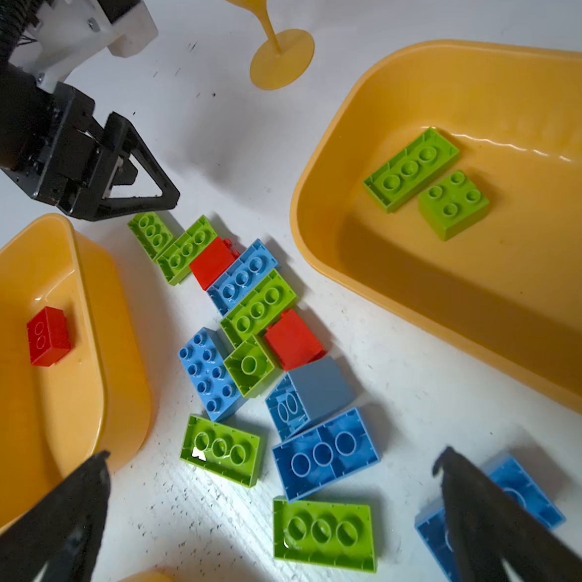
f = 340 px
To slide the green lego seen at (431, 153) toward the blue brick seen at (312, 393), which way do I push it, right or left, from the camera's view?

left

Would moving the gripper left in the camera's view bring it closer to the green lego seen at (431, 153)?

no

